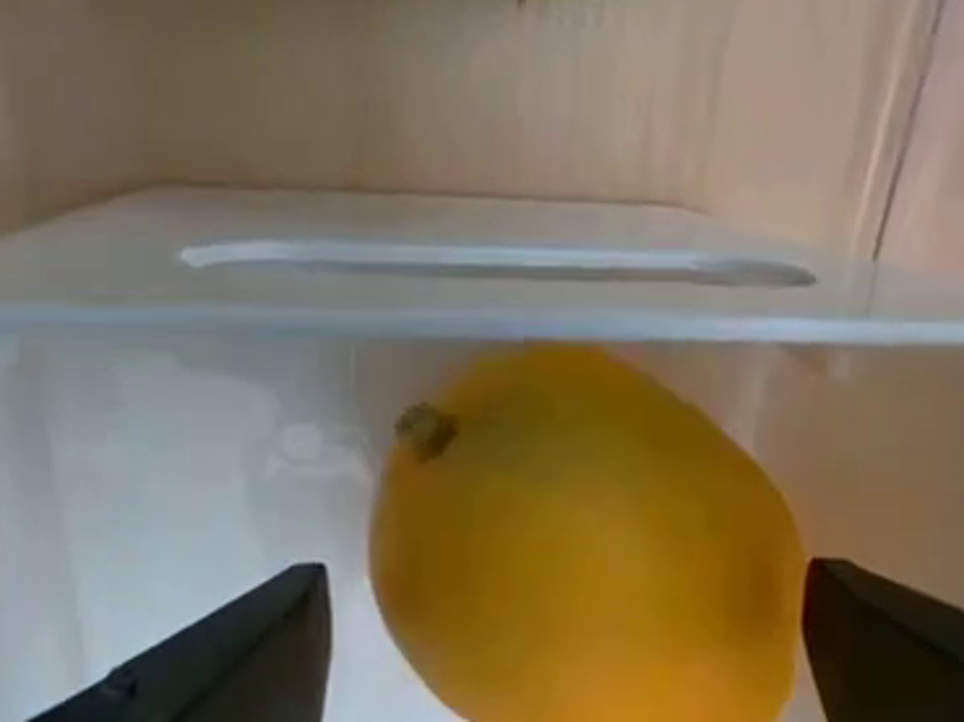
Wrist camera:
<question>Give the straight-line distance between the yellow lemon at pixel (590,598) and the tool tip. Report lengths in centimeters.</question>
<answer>Around 0.8 centimeters, I'd say.</answer>
